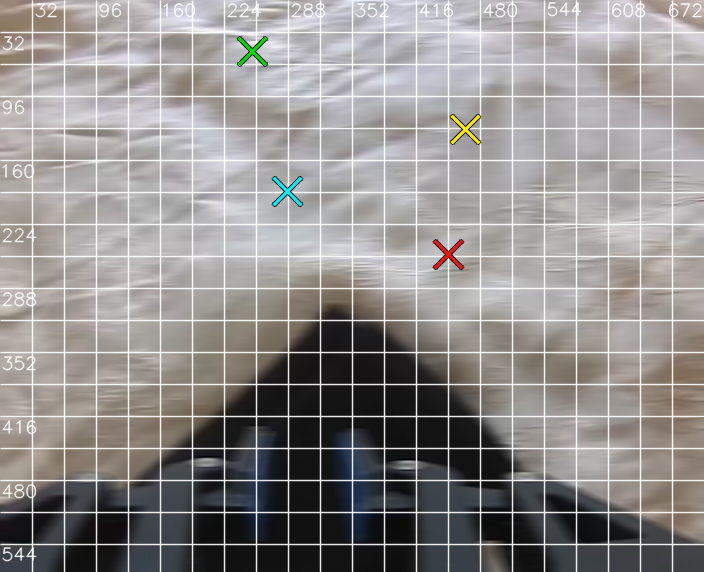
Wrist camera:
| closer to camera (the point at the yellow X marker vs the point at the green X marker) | the point at the yellow X marker |
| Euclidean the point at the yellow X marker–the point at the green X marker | 212 millimeters |
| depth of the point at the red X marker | 256 millimeters |
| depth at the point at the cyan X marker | 311 millimeters |
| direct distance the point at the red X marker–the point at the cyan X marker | 107 millimeters |
